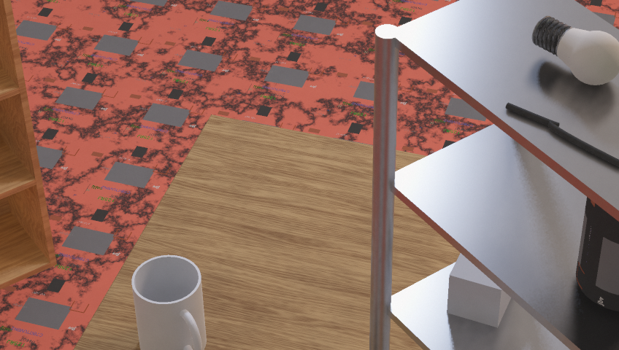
(1) Which sits in front relative to the camera, point (x=237, y=173) or the bulb located at (x=579, y=49)?
Solution: the bulb located at (x=579, y=49)
(2) Which sits in front relative to the camera, point (x=340, y=41) or point (x=176, y=285)?
Solution: point (x=176, y=285)
(3) Which sits in front relative to the camera, point (x=142, y=284) or point (x=587, y=319)?
Solution: point (x=587, y=319)
(4) Which sits in front relative to the camera, point (x=153, y=288) or point (x=577, y=21)?
Solution: point (x=577, y=21)
(5) distance from the bulb located at (x=579, y=49) to point (x=142, y=284), in cm?
Solution: about 80 centimeters
